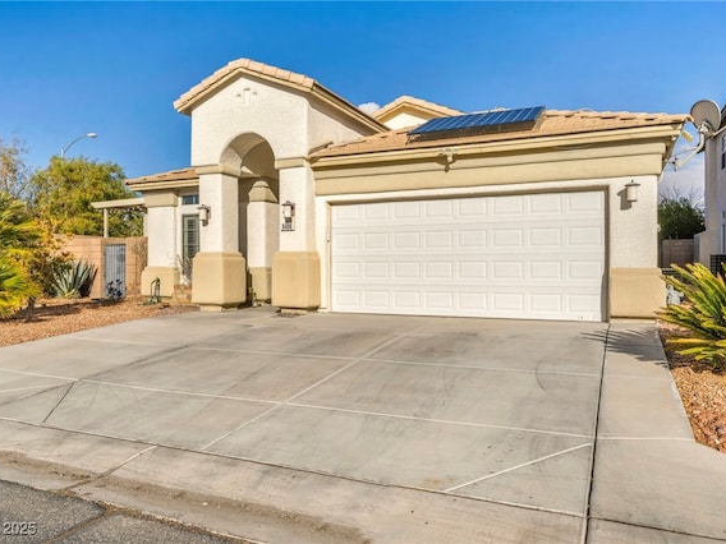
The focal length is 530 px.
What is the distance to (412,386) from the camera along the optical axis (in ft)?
19.3

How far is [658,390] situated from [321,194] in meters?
8.25

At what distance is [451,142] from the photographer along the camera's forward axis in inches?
430

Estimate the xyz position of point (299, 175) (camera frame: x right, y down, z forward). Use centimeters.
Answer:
(-141, -216, 1178)

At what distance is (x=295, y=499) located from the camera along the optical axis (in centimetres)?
360

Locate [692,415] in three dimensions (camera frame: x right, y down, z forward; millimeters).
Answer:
(3023, 1320, 4761)

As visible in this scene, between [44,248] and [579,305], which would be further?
[44,248]

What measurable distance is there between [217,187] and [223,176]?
0.91ft

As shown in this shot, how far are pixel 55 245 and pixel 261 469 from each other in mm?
13372

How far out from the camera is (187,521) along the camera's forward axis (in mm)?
3367

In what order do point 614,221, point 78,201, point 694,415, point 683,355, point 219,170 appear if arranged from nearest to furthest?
point 694,415 → point 683,355 → point 614,221 → point 219,170 → point 78,201

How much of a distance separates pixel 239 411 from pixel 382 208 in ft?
22.8

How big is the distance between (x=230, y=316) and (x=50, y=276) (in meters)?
8.59

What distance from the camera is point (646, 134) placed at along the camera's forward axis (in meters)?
9.18

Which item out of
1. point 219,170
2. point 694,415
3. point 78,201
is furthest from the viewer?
point 78,201

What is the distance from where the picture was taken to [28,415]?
5662 mm

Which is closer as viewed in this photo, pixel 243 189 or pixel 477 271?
pixel 477 271

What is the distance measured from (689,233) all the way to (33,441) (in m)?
29.2

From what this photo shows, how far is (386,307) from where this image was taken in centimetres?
1141

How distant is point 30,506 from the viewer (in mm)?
3634

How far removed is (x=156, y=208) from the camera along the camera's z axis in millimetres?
15907

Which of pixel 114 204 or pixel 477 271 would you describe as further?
pixel 114 204

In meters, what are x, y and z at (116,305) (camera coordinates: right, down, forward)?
(-6.66, 0.92, 14.37)
